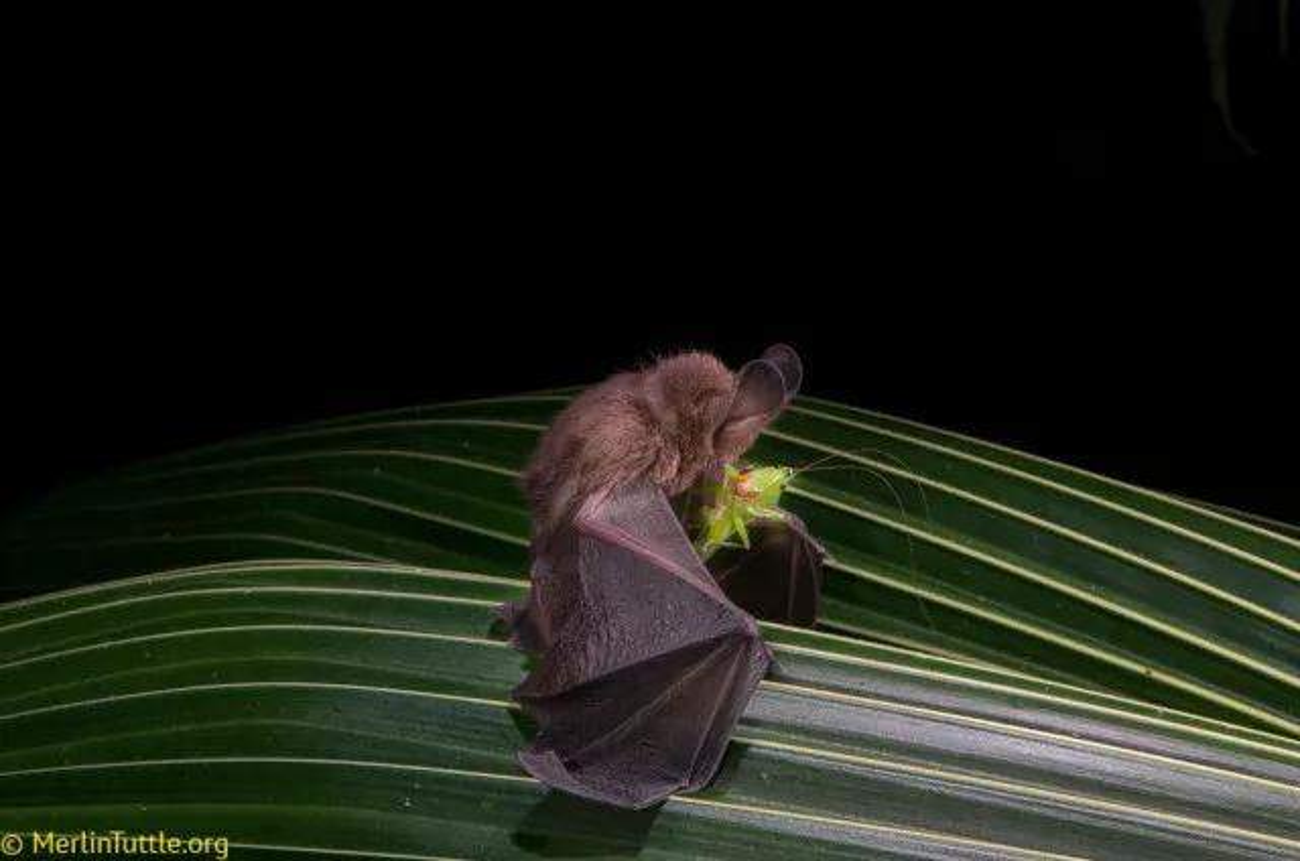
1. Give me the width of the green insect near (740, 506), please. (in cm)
0.9 centimetres
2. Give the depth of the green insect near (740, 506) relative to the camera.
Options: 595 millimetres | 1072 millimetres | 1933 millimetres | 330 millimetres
330 millimetres
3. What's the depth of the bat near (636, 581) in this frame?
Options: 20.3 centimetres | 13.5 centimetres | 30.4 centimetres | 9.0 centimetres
30.4 centimetres
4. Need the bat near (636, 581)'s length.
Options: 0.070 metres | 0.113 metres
0.070 metres
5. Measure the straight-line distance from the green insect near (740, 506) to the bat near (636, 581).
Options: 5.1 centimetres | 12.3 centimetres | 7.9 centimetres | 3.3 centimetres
3.3 centimetres
